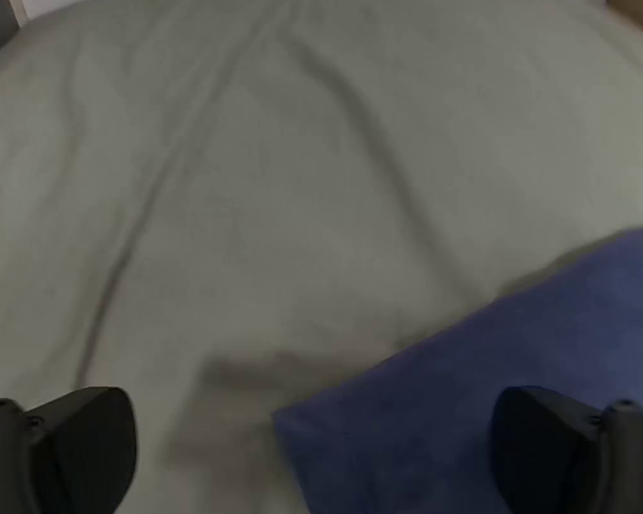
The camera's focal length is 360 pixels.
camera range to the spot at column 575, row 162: 19.5 cm
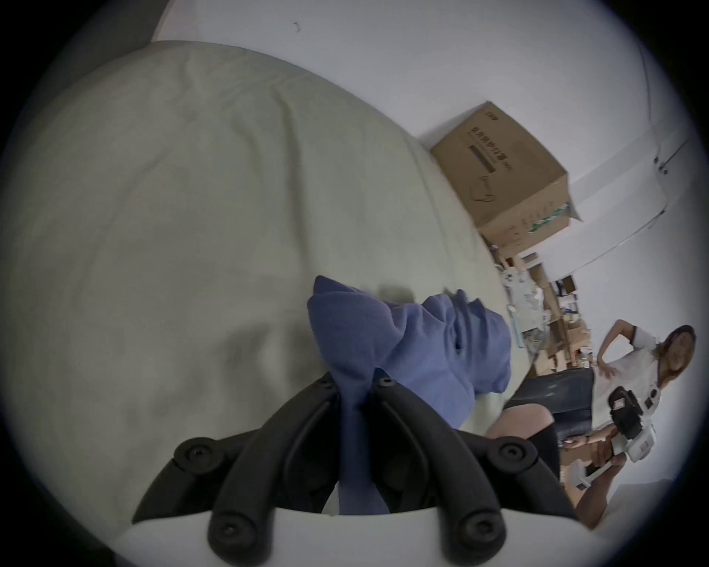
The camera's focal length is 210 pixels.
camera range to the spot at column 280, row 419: 6.4 cm
